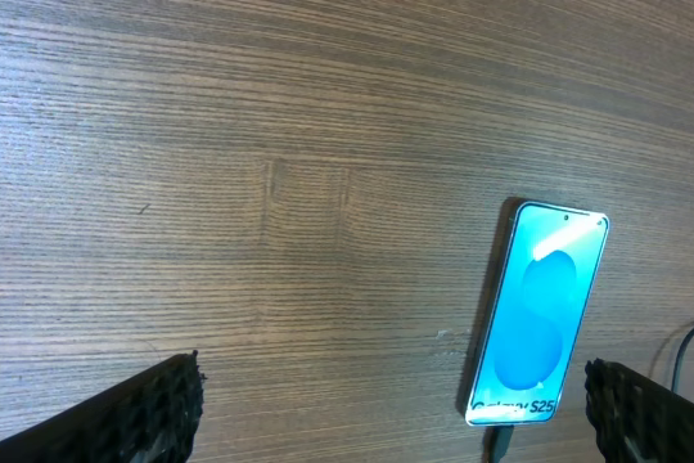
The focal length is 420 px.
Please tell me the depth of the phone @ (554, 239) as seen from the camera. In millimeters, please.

I'd say 251mm.

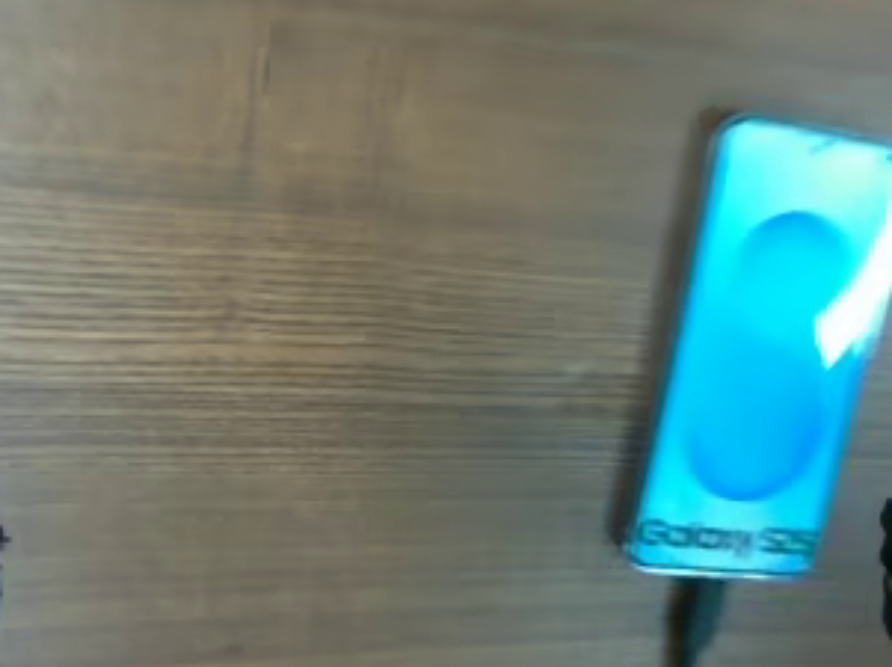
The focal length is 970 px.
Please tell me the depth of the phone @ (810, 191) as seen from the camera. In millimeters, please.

I'd say 294mm.

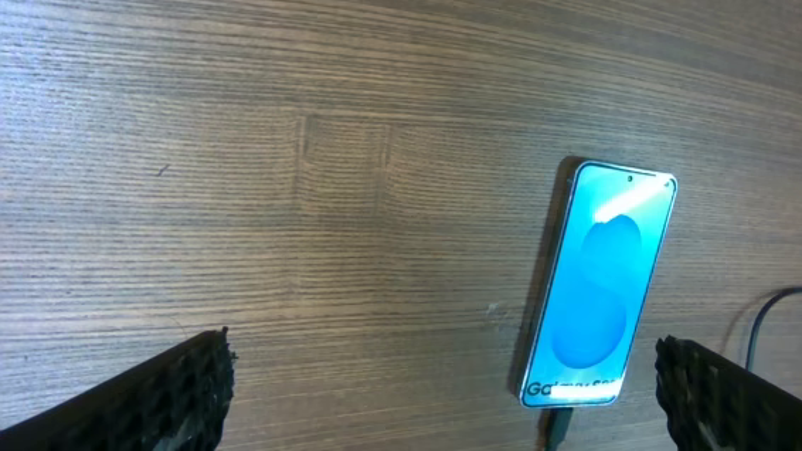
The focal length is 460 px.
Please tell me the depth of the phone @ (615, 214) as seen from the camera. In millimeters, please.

I'd say 253mm.

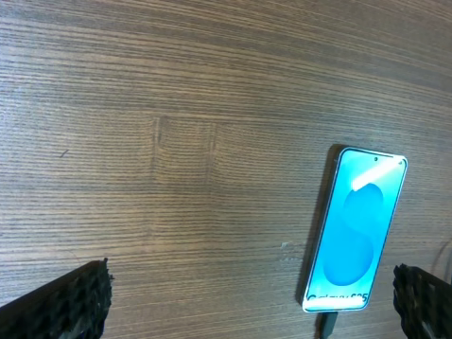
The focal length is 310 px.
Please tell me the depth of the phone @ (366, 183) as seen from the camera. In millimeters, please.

I'd say 253mm.

